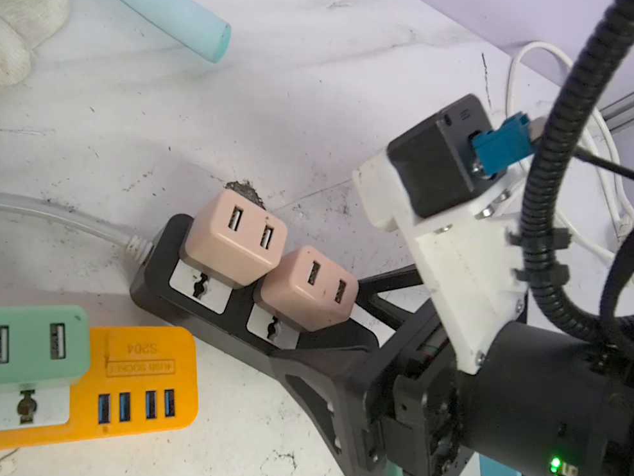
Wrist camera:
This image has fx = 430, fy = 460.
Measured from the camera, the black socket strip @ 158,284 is 21.6 cm away.
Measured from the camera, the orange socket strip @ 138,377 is 19.9 cm away.
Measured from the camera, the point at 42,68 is 25.2 cm away.
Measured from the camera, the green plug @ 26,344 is 13.9 cm away.
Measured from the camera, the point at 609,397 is 15.3 cm away.
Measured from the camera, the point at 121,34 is 29.0 cm away.
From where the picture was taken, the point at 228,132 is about 31.6 cm away.
